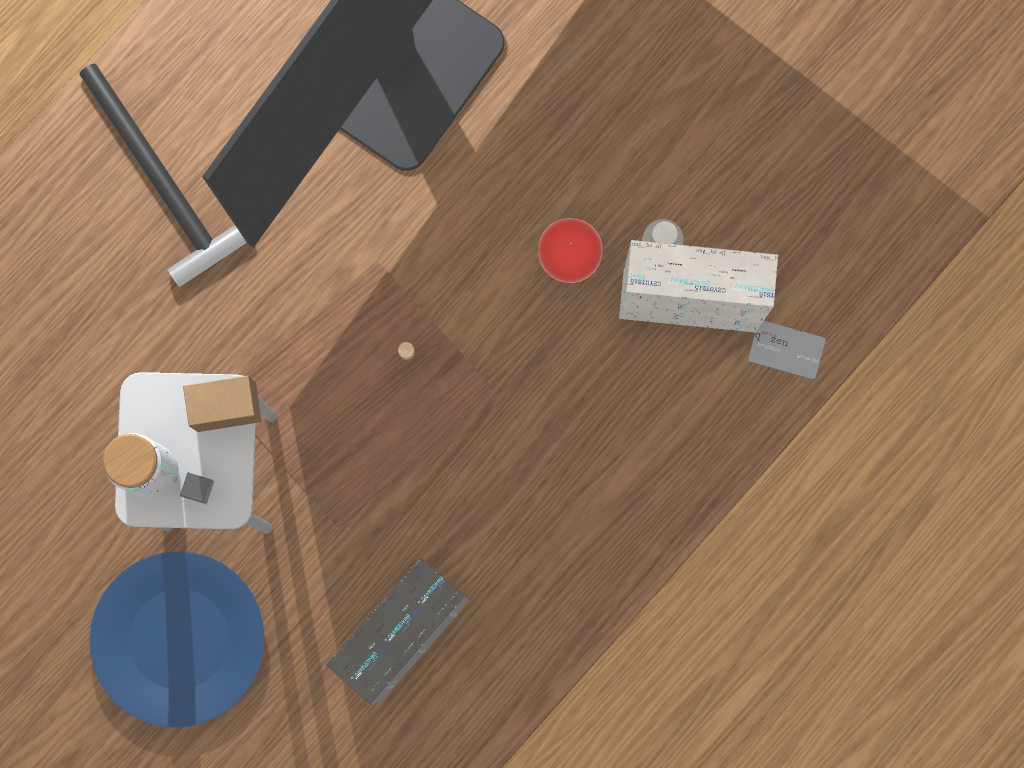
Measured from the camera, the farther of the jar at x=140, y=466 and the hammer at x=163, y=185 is the hammer.
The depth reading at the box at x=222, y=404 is 2.43 meters.
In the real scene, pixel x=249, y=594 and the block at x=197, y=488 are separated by 0.31 meters, point to point.
